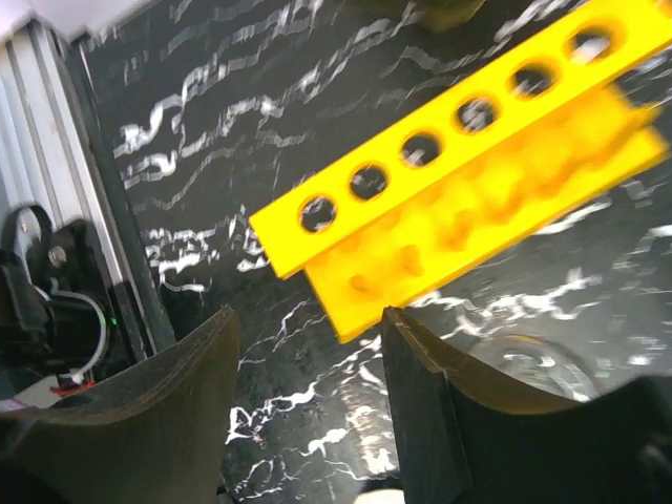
pixel (311, 417) or pixel (181, 99) nearer to camera
[A] pixel (311, 417)
[B] pixel (181, 99)

A

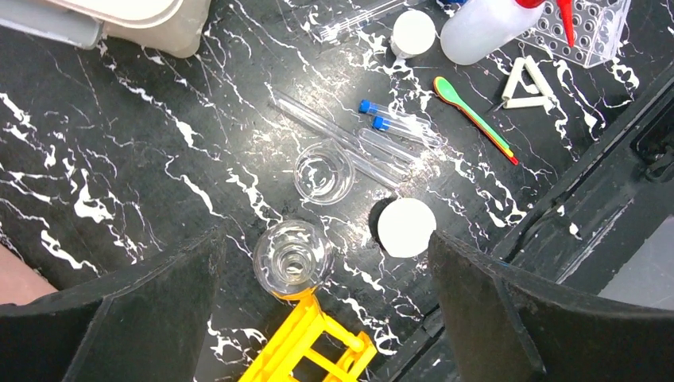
pixel (126, 58) or pixel (621, 159) nearer to camera
[A] pixel (126, 58)
[B] pixel (621, 159)

A

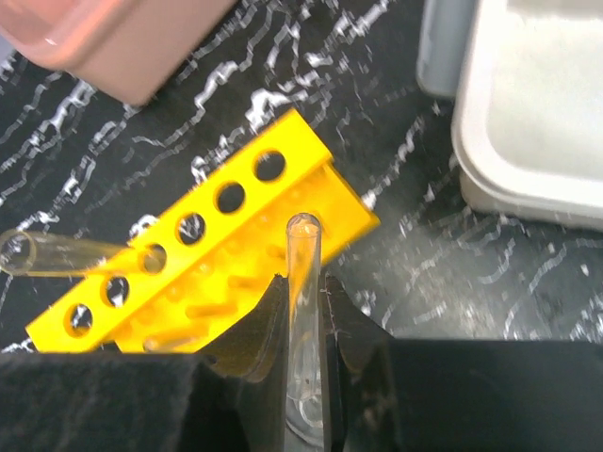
pixel (34, 97) or pixel (524, 184) nearer to camera
[A] pixel (524, 184)
[B] pixel (34, 97)

A

